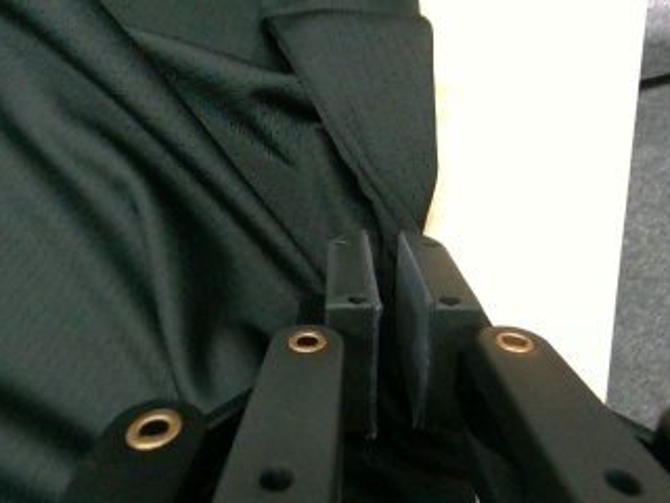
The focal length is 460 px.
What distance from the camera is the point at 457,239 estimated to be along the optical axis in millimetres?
120

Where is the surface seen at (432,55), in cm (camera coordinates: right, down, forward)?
(3.0, -6.1, 14.0)

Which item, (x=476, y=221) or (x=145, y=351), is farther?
(x=476, y=221)

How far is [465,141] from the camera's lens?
0.13m

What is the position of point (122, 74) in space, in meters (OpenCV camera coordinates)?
(-0.063, -0.053, 0.135)

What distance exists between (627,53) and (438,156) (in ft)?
0.27

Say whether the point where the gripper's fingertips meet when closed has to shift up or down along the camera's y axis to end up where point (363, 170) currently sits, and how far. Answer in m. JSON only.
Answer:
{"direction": "up", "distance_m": 0.027}

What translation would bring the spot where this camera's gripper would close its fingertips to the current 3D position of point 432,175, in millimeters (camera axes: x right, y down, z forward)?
(16, -26, 5)

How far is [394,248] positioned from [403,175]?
21 millimetres

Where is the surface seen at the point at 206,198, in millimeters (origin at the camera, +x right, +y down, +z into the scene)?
(-34, -14, 119)

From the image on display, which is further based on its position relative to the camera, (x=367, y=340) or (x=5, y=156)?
(x=5, y=156)

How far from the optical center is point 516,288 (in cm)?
11.7

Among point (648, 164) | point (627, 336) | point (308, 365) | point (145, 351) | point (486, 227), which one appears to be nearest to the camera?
point (308, 365)

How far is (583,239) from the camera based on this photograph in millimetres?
122

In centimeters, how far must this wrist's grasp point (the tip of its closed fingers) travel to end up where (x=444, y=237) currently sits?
2.2

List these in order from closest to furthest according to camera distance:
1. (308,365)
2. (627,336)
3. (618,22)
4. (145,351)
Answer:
(308,365), (145,351), (618,22), (627,336)

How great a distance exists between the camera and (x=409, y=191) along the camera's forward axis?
0.11m

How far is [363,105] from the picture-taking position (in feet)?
0.43

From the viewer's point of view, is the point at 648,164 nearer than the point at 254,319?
No

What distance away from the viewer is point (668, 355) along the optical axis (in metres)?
0.77

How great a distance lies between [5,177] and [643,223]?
1.00m

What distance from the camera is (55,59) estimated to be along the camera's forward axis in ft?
0.47

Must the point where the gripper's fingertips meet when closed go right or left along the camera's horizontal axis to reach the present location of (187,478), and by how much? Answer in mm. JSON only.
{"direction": "left", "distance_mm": 26}

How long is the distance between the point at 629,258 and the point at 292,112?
0.90 m

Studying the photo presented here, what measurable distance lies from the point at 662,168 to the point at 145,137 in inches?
42.02

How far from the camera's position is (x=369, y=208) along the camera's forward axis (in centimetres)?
11.7

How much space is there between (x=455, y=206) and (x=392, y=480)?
0.07 m
